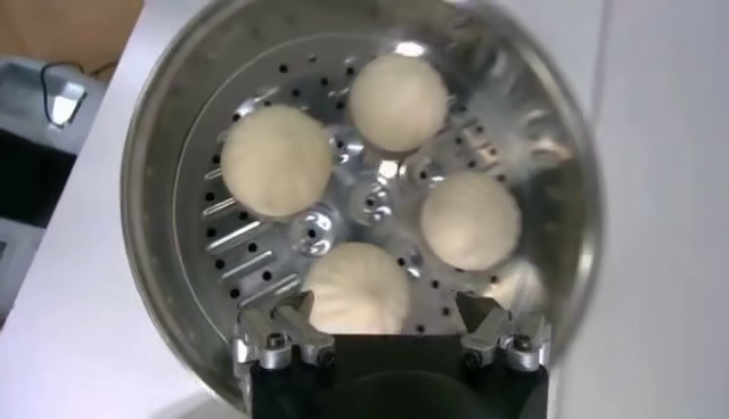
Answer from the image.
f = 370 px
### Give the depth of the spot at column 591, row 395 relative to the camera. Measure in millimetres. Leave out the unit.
436

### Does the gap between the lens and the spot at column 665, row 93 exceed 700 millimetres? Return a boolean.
false

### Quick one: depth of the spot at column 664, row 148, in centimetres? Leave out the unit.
49.5

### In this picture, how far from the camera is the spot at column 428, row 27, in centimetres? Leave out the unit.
29.1

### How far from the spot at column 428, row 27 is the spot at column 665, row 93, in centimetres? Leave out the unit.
41.0

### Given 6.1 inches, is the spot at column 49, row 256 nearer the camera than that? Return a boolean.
false

